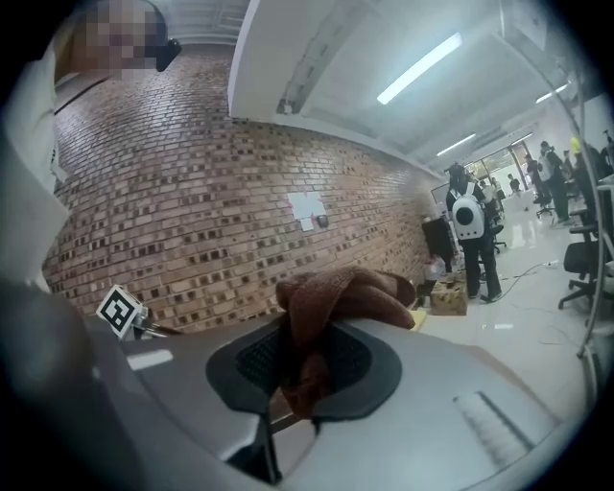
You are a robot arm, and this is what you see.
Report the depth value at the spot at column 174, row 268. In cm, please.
Roughly 62.6 centimetres from the viewpoint.

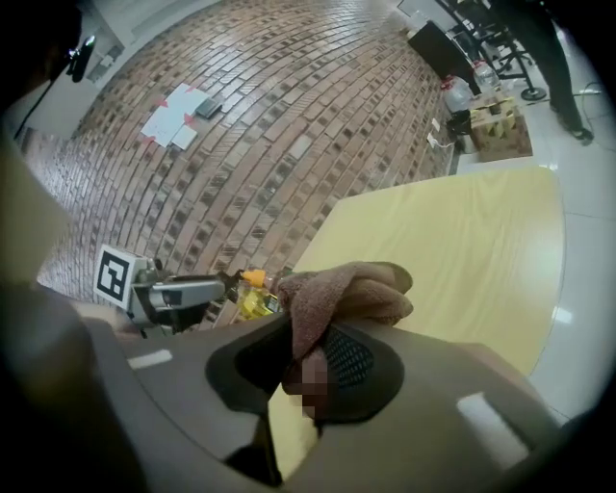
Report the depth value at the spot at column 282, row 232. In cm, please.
Roughly 57.0 centimetres from the viewpoint.

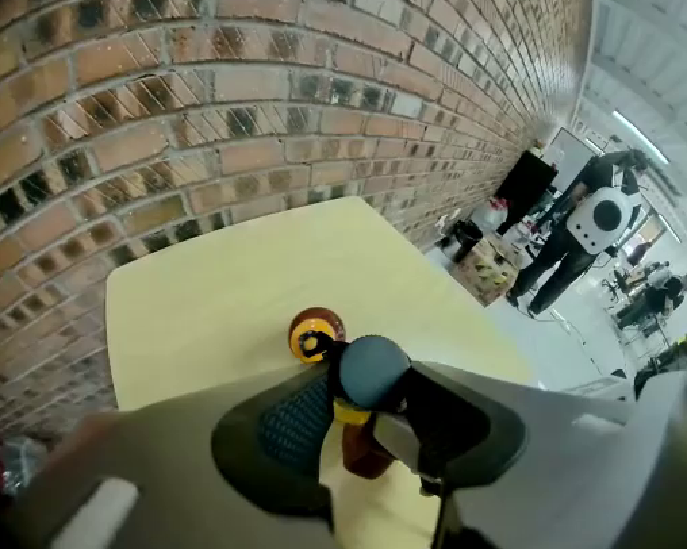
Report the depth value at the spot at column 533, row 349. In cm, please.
Roughly 118.3 centimetres from the viewpoint.

